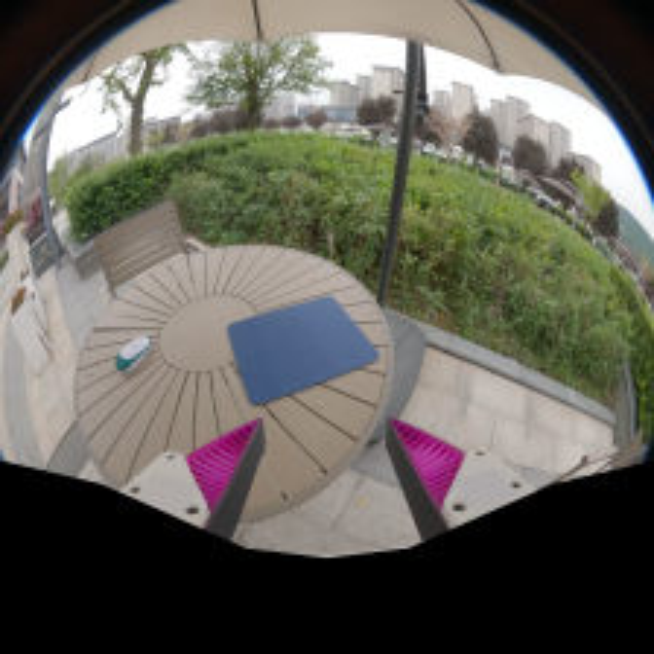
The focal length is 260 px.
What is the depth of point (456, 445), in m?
1.063
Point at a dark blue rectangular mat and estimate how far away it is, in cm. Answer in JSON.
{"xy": [302, 348], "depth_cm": 48.3}
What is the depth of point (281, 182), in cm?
182.4
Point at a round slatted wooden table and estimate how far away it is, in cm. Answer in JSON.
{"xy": [205, 410], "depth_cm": 37.7}
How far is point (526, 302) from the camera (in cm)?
128.5
